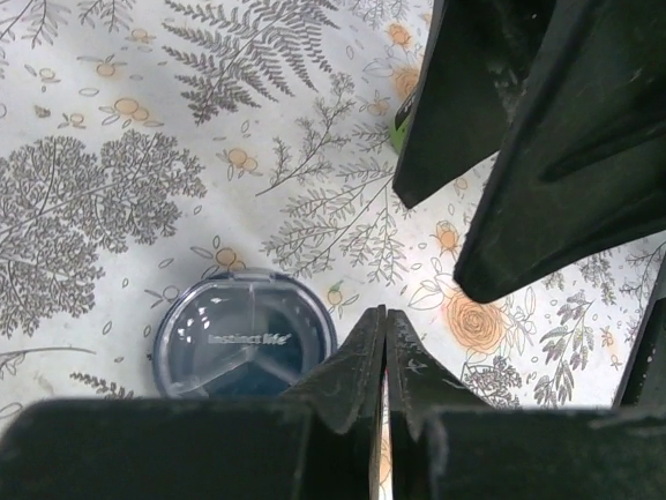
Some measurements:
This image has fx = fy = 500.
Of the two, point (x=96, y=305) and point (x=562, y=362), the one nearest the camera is point (x=96, y=305).
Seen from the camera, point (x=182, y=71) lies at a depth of 0.29 meters.
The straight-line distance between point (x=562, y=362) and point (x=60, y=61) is 0.33 meters.
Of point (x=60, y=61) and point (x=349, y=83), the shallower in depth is point (x=60, y=61).
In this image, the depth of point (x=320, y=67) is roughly 0.33 meters.
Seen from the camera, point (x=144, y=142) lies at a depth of 0.26 meters.
